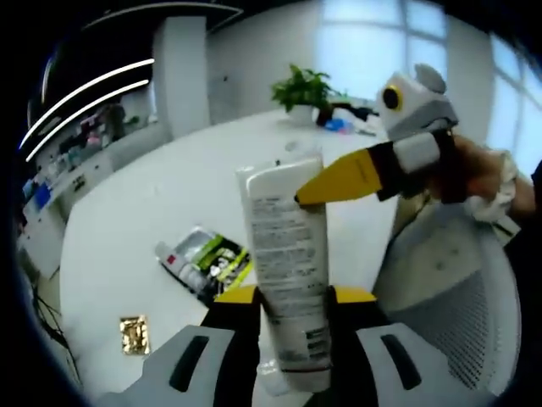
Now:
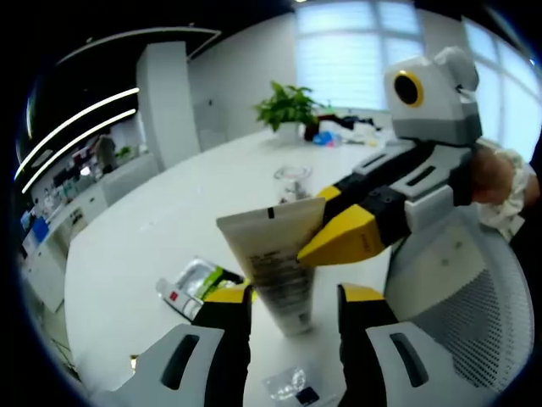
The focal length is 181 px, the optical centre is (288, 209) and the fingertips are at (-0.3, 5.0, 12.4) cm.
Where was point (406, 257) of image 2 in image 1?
[403, 249]
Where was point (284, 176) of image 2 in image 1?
[295, 149]
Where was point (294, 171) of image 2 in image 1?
[304, 148]
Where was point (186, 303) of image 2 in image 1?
[182, 268]
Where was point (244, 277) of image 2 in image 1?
[242, 247]
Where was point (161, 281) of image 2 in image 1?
[160, 244]
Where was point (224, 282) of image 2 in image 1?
[222, 250]
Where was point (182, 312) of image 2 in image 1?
[177, 276]
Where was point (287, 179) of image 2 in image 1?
[297, 152]
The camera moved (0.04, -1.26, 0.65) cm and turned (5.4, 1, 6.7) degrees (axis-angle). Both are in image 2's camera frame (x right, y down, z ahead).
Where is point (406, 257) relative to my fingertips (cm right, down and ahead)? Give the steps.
Match in image 1: (403, 249)
Lens distortion: too large to triangulate
Depth by eye ~ 25.4 cm
Right of the camera ~ 20.4 cm
Down from the camera ~ 8.3 cm
From the fingertips = (right, down, depth) - fingertips = (20.4, 8.3, 25.4) - (-0.3, 5.0, 12.4) = (20.7, 3.3, 13.0) cm
Would closing now pinch that exact spot? no
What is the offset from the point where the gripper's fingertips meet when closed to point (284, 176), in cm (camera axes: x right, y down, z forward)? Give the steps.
Match in image 1: (295, 149)
Lens distortion: small
Corrected for the turn = (295, 149) rotated by (-5.4, -1, -6.7) degrees = (286, 167)
Disparity in y = 167 - 176 = -9 px, too small to triangulate
Depth by eye ~ 18.9 cm
Right of the camera = (x - centre x) * depth / focal length = (284 - 288) * 18.9 / 181 = -0.4 cm
Down from the camera = (y - centre y) * depth / focal length = (176 - 209) * 18.9 / 181 = -3.4 cm
From the fingertips = (right, down, depth) - fingertips = (-0.4, -3.4, 18.9) - (-0.3, 5.0, 12.4) = (-0.1, -8.4, 6.5) cm
Would closing now pinch that exact spot? no
